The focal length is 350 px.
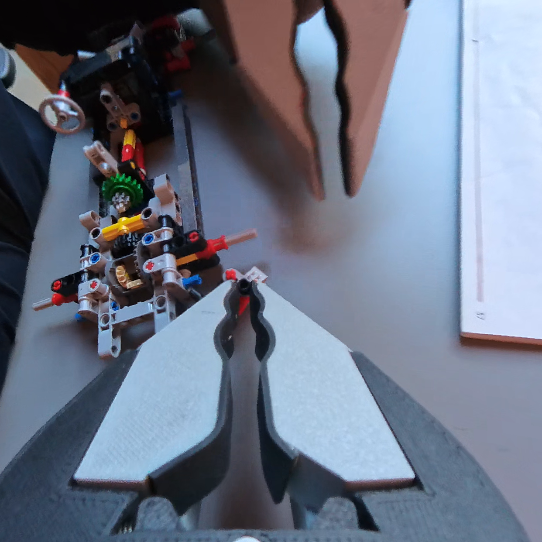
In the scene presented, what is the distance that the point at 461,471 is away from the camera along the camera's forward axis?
2.53 inches

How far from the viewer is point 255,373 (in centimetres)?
15.6

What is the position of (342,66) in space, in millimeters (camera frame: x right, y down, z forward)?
(27, -76, 151)

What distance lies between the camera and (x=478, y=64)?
20.4 cm

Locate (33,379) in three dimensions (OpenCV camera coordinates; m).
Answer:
(-0.136, 0.063, 0.184)

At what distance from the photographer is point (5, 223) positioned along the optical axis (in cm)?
21.3

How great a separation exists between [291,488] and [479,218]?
14.5cm

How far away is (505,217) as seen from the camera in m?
0.162

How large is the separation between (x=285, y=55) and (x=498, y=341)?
13.6cm

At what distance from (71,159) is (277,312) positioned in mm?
237

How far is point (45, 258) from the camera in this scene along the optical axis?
0.740 feet

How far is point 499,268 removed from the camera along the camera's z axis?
152 mm

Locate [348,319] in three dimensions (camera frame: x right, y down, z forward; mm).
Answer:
(34, 23, 159)

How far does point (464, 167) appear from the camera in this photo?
0.584 feet

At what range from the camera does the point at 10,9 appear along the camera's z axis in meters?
0.283
